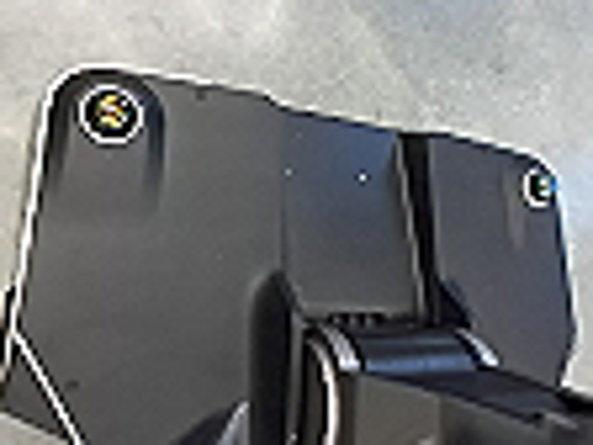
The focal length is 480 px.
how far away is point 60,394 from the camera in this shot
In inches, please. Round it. 15
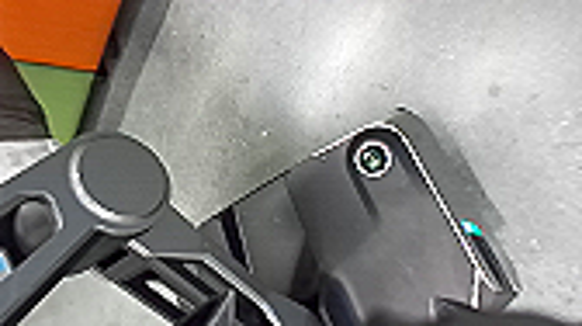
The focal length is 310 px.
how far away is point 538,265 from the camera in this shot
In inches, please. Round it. 24
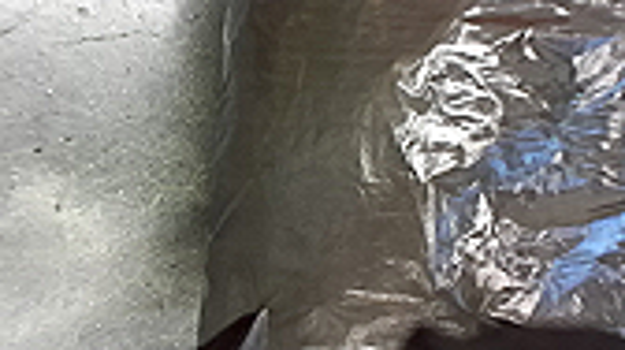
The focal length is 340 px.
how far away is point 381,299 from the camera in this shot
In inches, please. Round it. 5
